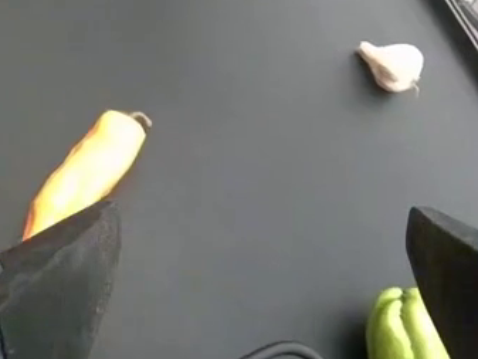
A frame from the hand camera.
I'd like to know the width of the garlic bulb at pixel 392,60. approx. 4.9 centimeters
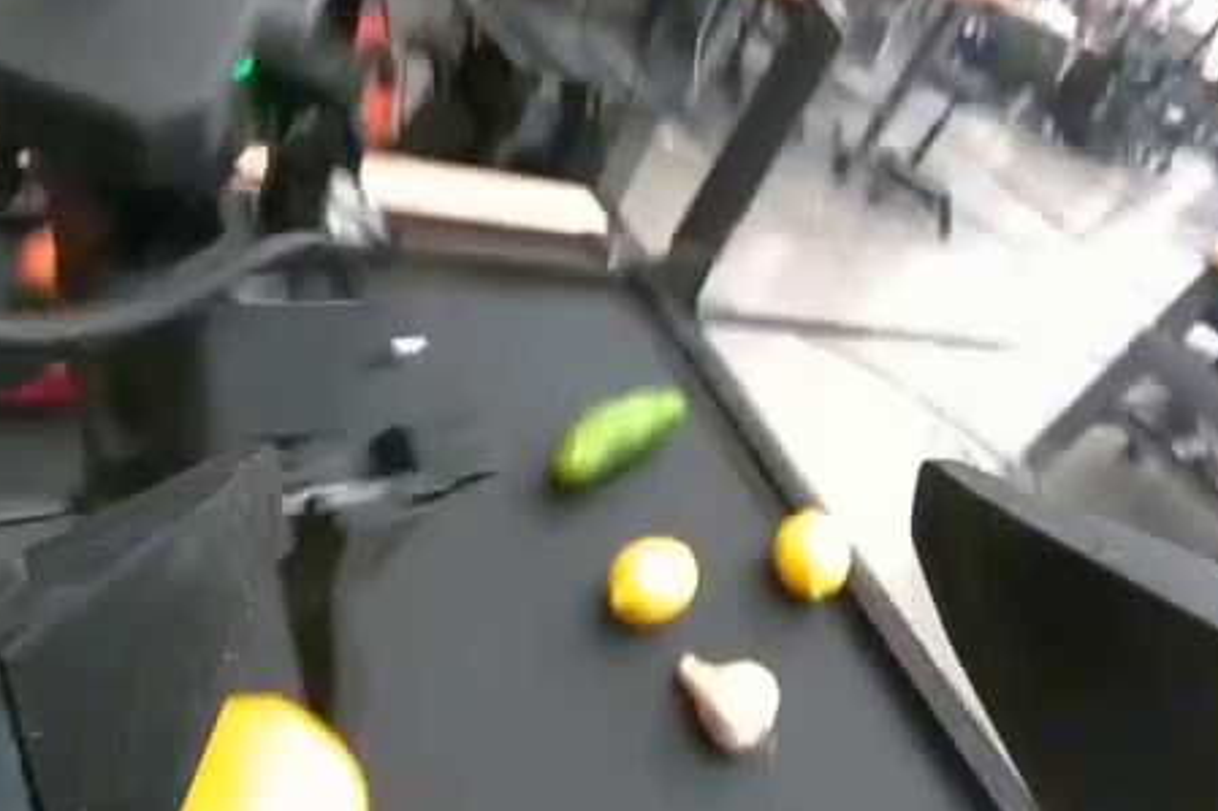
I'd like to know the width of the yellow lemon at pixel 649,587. approx. 5.8 centimeters
